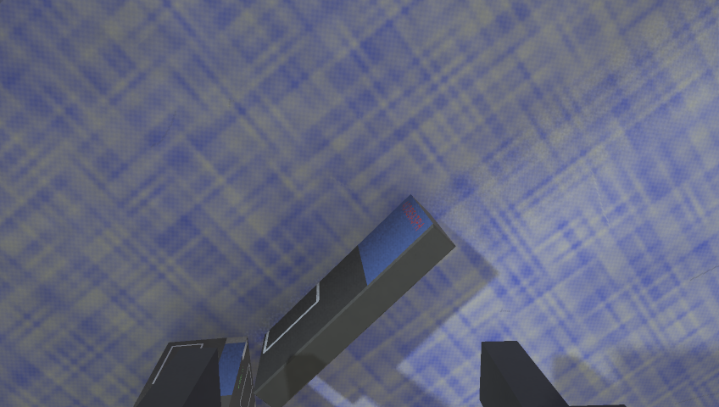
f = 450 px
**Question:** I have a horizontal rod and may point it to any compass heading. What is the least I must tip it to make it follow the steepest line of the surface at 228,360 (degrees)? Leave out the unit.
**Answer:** 90

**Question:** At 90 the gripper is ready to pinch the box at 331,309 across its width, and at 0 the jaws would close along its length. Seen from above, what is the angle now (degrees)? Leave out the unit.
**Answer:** 44

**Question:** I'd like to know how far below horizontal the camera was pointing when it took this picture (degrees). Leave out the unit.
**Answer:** 73

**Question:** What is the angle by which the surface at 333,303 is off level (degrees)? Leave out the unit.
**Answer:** 90

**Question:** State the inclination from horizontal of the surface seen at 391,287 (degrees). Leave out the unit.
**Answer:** 0

